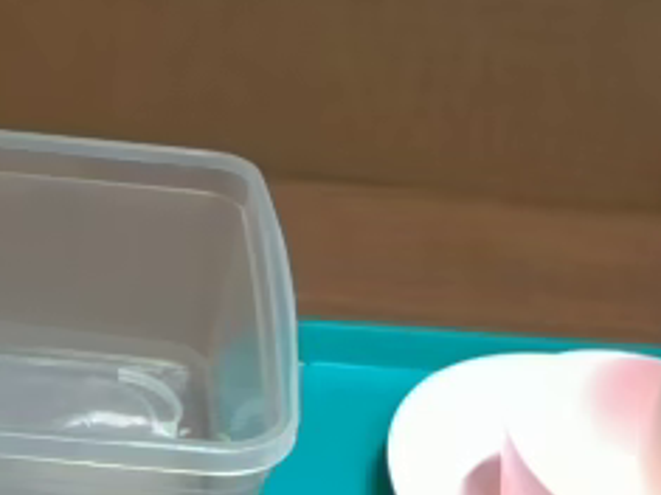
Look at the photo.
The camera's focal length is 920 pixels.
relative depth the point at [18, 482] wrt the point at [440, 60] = -40 cm.
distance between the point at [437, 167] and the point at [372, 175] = 4 cm.
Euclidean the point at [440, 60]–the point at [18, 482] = 46 cm.
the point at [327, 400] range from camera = 41 cm.
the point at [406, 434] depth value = 36 cm.
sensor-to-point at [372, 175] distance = 64 cm.
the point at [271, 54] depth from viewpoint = 59 cm.
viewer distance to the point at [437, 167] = 64 cm.
